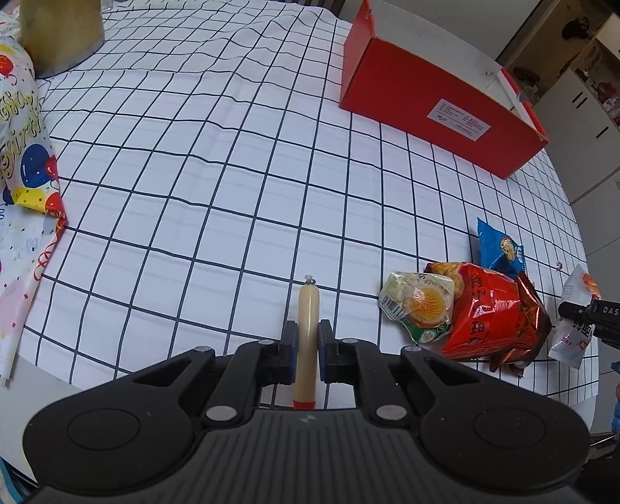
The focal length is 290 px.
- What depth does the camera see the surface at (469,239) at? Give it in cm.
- Roughly 28.2 cm from the viewpoint.
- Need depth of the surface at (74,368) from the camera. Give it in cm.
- The surface at (74,368) sits about 14.7 cm away.
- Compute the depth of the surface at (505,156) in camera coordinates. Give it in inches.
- Around 12.2 in.
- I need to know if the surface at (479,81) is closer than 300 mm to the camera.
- No
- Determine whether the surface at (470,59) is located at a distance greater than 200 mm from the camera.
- Yes
